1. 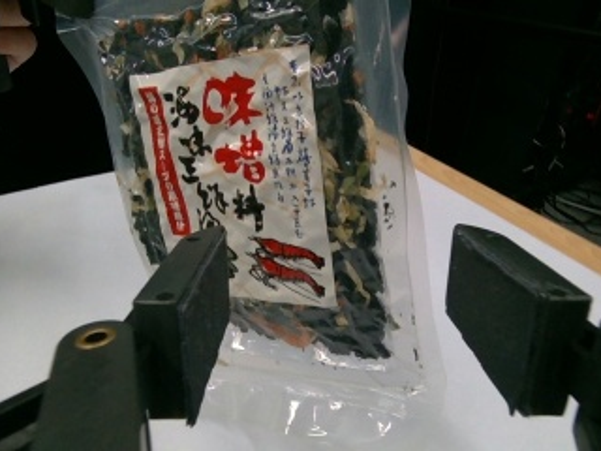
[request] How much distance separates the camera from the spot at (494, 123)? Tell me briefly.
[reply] The spot at (494, 123) is at a depth of 1504 mm.
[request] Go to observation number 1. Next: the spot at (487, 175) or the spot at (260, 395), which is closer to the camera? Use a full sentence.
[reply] Comparing the spot at (487, 175) with the spot at (260, 395), the nearer to the camera is the spot at (260, 395).
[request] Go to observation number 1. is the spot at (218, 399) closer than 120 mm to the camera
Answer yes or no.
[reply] no
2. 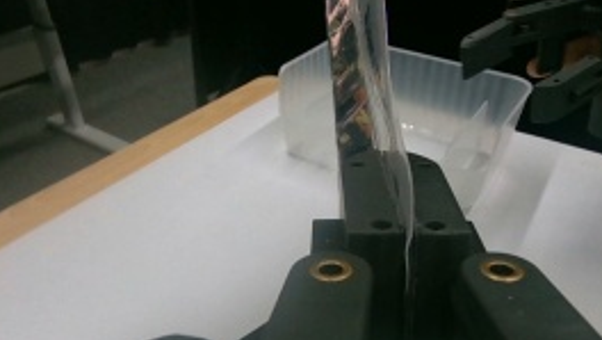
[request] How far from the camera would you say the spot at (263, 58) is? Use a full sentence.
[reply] Looking through the camera, the spot at (263, 58) is about 1429 mm away.
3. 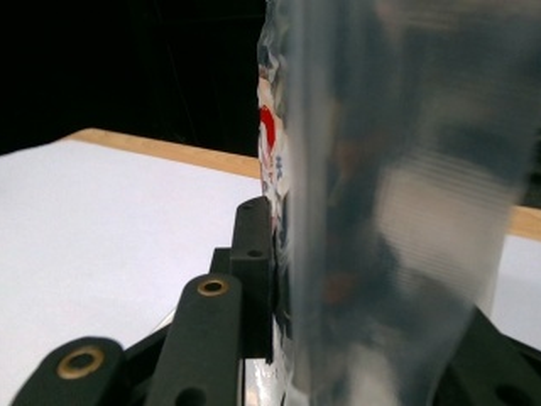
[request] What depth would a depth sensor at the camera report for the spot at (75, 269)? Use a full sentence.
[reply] From the viewpoint of this photo, the spot at (75, 269) is 322 mm away.
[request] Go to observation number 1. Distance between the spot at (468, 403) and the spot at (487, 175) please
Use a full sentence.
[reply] The vector from the spot at (468, 403) to the spot at (487, 175) has a length of 1525 mm.
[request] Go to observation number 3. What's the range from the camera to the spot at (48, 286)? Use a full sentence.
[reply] Seen from the camera, the spot at (48, 286) lies at a depth of 307 mm.
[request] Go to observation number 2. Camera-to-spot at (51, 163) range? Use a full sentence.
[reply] From where the picture was taken, the spot at (51, 163) is about 1772 mm away.
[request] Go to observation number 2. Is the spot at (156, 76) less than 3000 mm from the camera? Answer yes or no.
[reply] yes
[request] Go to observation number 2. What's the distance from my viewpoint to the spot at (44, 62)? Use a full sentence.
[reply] Looking through the camera, the spot at (44, 62) is about 1769 mm away.
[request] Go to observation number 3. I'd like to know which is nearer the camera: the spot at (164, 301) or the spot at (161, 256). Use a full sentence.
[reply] Of the spot at (164, 301) and the spot at (161, 256), nearest the camera position is the spot at (164, 301).
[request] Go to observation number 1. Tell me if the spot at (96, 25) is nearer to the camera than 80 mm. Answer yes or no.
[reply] no
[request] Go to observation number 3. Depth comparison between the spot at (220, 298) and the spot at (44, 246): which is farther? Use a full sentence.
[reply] Of the spot at (220, 298) and the spot at (44, 246), the camera is farther from the spot at (44, 246).
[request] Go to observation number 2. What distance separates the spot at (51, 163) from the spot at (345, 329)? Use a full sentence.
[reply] The vector from the spot at (51, 163) to the spot at (345, 329) has a length of 1906 mm.
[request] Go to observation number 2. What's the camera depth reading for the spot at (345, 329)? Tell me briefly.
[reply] The spot at (345, 329) sits 63 mm from the camera.
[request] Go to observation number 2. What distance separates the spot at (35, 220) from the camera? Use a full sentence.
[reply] From the lens, the spot at (35, 220) is about 470 mm away.
